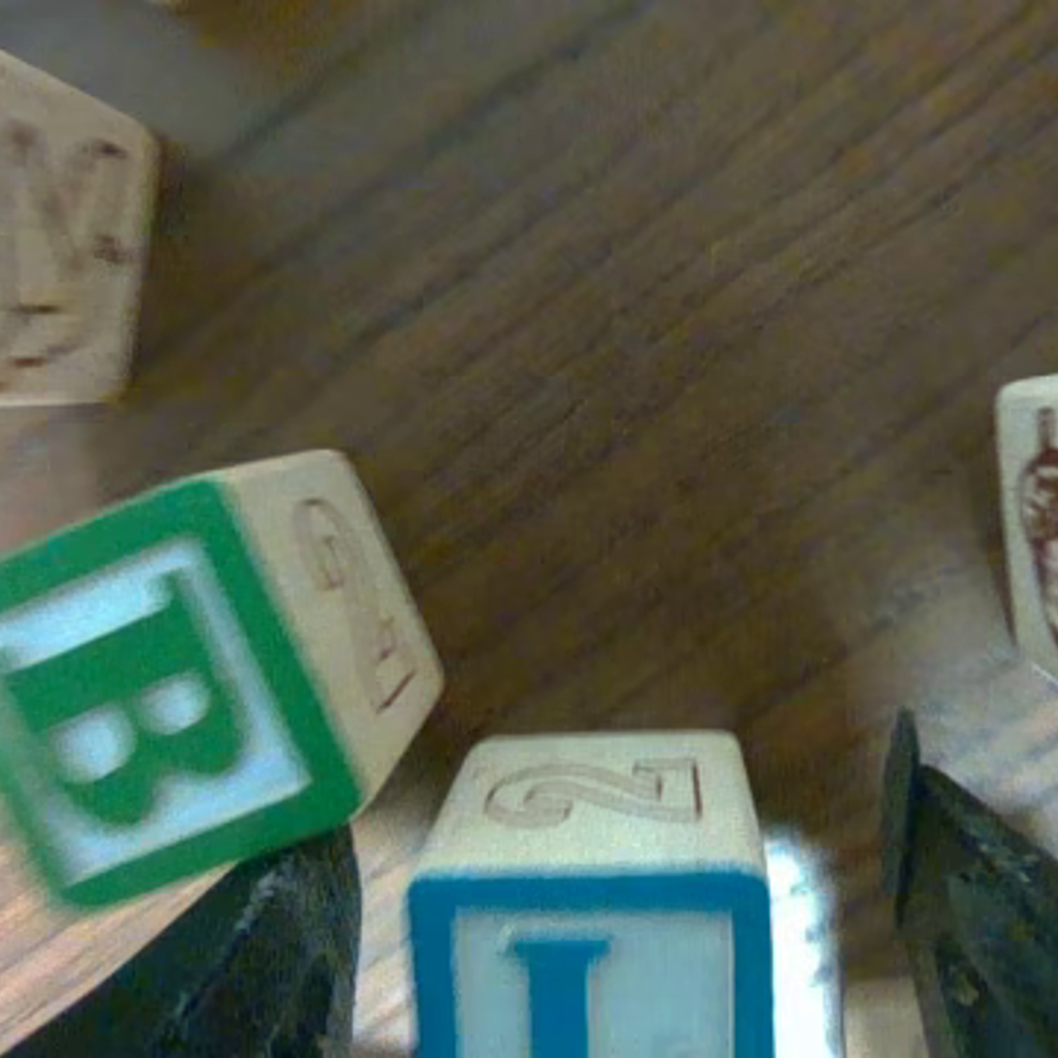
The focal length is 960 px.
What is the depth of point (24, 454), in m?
0.104
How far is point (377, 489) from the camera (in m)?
0.103
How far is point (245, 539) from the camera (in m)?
0.074
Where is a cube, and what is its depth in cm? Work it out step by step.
Position in the image: (183, 659)
Endpoints: (115, 508), (266, 849)
Size in pixels = √((266 − 115)² + (849 − 508)²) = 373 px
True size ≈ 2.9 cm
Depth = focal length × true size ÷ size in pixels = 960 × 2.9 ÷ 373 = 7.5 cm
